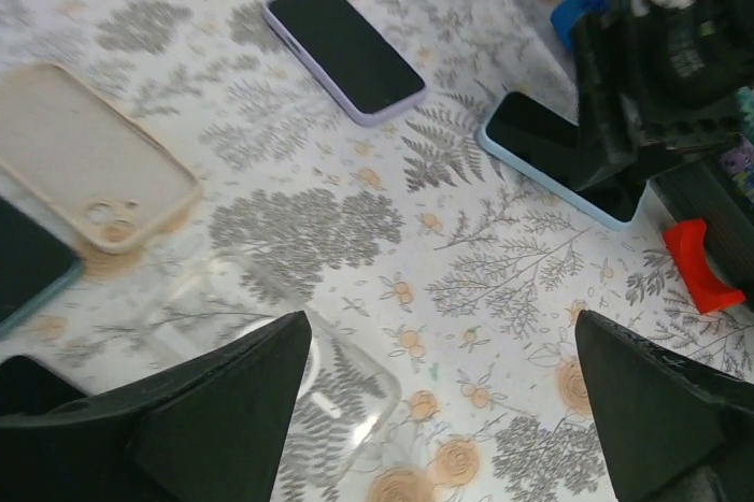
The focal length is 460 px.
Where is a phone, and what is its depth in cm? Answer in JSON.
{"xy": [377, 86], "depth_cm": 38.0}
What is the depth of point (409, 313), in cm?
31.7
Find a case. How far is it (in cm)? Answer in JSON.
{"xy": [82, 156], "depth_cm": 30.3}
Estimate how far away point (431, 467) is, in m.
0.280
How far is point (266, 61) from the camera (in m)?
0.379
